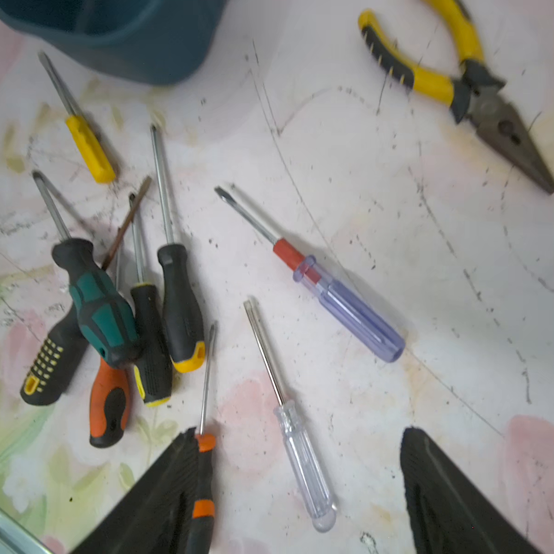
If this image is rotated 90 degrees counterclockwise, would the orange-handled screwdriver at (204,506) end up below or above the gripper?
below
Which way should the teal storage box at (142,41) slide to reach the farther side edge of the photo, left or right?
right
